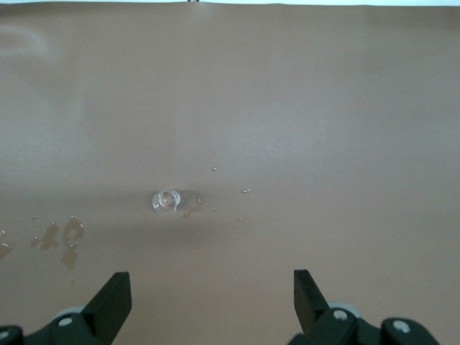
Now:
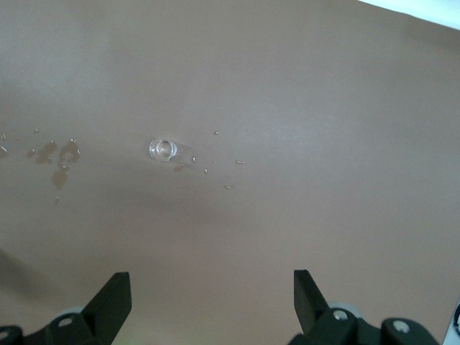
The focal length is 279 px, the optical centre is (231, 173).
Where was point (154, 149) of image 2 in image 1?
[157, 204]
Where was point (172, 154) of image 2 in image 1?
[176, 203]
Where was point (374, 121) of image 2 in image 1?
[365, 114]
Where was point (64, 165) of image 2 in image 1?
[71, 244]
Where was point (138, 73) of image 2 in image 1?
[121, 132]
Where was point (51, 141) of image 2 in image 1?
[52, 224]
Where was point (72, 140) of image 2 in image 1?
[72, 216]
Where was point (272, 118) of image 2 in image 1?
[265, 139]
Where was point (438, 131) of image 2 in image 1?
[429, 106]
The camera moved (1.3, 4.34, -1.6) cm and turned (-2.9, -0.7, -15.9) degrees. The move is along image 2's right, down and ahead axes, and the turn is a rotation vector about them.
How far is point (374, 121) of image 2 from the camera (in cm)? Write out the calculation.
In image 1: (365, 114)
Lens distortion: small
With the camera's turn undone = (365, 114) rotated by (2.9, 0.7, 15.9) degrees = (384, 139)
Shift in y = 139 − 121 = 18 px
Pixels from centre = 139 − 173 = -34 px
Depth = (focal length × move down − pixels from centre × move ahead) ÷ shift = (279 × 4.34 − (-34) × (-1.6)) ÷ 18 = (1210.86 − 54.4) ÷ 18 = 1156.46 ÷ 18 = 64.2 cm
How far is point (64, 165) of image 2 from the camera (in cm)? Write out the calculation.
In image 1: (71, 244)
Lens distortion: small
With the camera's turn undone = (71, 244) rotated by (2.9, 0.7, 15.9) degrees = (65, 184)
Shift in y = 184 − 165 = 19 px
Pixels from centre = 184 − 173 = 11 px
Depth = (focal length × move down − pixels from centre × move ahead) ÷ shift = (279 × 4.34 − 11 × (-1.6)) ÷ 19 = (1210.86 − (-17.6)) ÷ 19 = 1228.46 ÷ 19 = 64.7 cm
